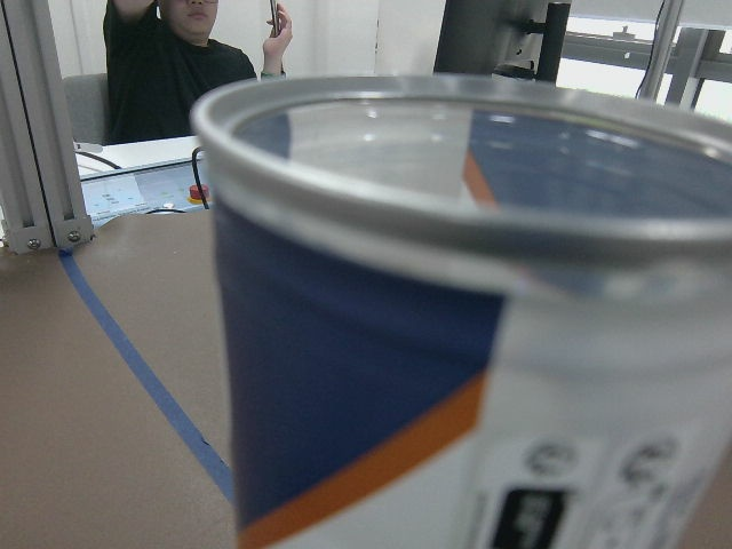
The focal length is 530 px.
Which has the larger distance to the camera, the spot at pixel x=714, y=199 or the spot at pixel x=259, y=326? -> the spot at pixel x=714, y=199
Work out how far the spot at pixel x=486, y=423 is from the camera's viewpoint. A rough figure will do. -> 4 inches
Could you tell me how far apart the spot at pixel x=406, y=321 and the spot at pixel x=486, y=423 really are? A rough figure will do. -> 1 inch
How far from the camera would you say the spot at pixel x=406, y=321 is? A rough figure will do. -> 4 inches
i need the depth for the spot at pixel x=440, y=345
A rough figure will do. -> 4 inches
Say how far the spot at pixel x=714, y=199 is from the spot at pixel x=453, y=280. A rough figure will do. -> 5 inches
